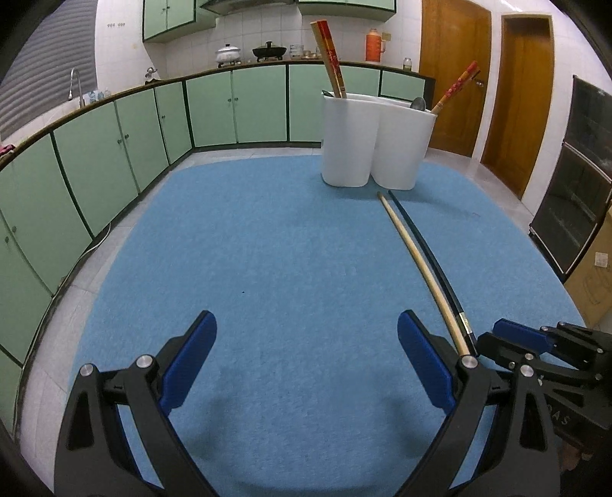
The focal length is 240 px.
The distance from the camera to the point at [331, 70] is 196 millimetres.
From the black chopstick seen at [430, 252] to the holder seen at [377, 145] it is 155 millimetres.
The point at [352, 90] is more remote from the camera than the wooden chopstick seen at [420, 268] by 1310 millimetres.
The distance between the lens and the holder seen at [377, 145] is 276 millimetres.
The front-to-back separation from the black chopstick seen at [430, 252] back to the metal spoon seen at [418, 103] is 50 millimetres.
Measured from the camera, the point at [430, 109] is 1505 millimetres away.
Of the point at [179, 291] and the point at [243, 183], the one in front from the camera's view is the point at [179, 291].
The point at [212, 385] sits 127 millimetres from the camera.
